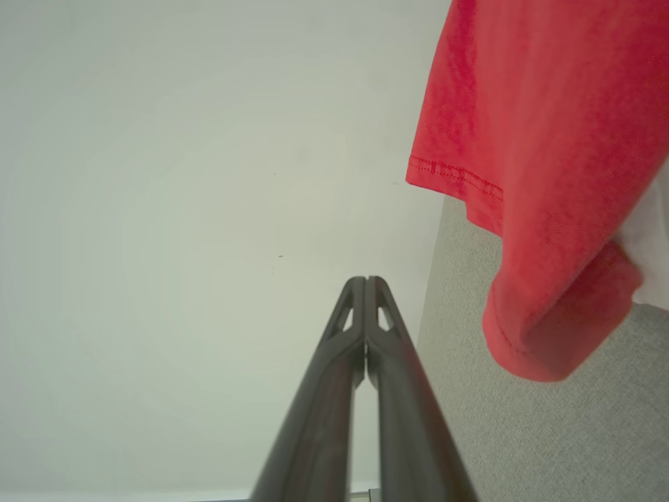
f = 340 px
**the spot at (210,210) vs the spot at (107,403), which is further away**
the spot at (107,403)

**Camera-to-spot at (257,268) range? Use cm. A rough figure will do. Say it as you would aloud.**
fifty-seven centimetres

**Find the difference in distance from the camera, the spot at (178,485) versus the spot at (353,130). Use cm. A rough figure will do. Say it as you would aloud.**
twenty-four centimetres

